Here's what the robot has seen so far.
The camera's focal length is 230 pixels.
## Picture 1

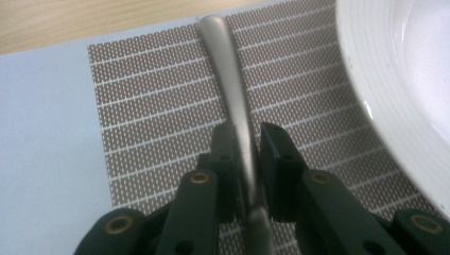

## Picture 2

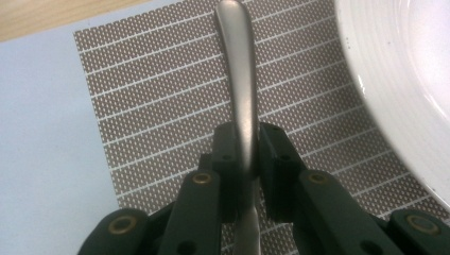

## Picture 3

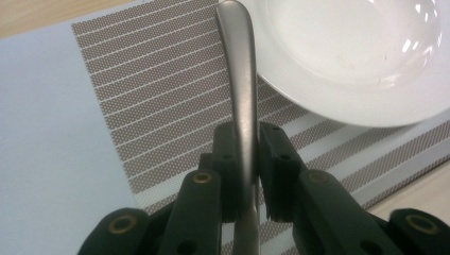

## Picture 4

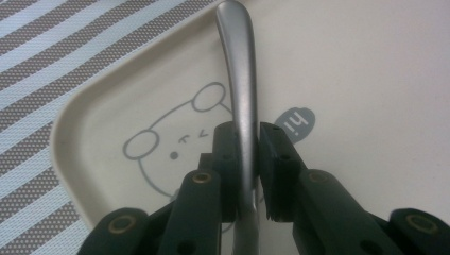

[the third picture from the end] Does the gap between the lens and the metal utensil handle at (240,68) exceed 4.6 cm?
yes
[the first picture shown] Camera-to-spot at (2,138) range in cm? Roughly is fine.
Roughly 11 cm from the viewpoint.
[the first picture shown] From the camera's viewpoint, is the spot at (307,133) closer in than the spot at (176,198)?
no
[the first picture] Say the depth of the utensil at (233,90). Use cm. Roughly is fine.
Its depth is about 12 cm.
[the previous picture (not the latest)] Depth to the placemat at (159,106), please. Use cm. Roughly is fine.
18 cm from the camera.
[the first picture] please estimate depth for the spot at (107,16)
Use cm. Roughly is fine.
It's about 14 cm away.
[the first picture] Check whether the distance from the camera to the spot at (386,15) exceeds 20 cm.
no
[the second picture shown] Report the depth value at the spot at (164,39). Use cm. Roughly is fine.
It's about 12 cm away.
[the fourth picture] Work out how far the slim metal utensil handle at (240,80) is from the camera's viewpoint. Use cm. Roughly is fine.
10 cm.
